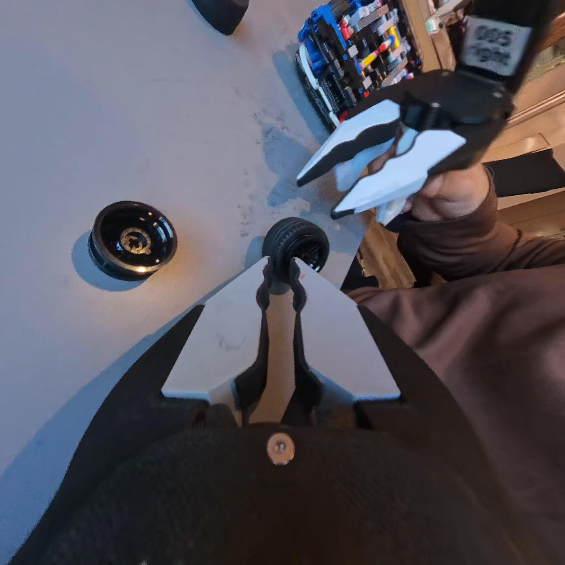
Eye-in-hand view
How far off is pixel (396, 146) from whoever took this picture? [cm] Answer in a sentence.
The estimated depth of pixel (396, 146) from the camera is 20.9 cm.
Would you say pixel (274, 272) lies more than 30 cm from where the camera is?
No.
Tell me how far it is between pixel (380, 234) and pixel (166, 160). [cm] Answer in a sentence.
As the crow flies, pixel (380, 234) to pixel (166, 160) is 218.2 cm.
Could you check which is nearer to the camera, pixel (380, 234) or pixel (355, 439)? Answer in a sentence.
Between pixel (380, 234) and pixel (355, 439), the one that comes first in depth is pixel (355, 439).
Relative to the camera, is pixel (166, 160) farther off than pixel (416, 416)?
Yes.
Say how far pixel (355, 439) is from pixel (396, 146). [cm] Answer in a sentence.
Between pixel (355, 439) and pixel (396, 146), the distance is 23.6 cm.
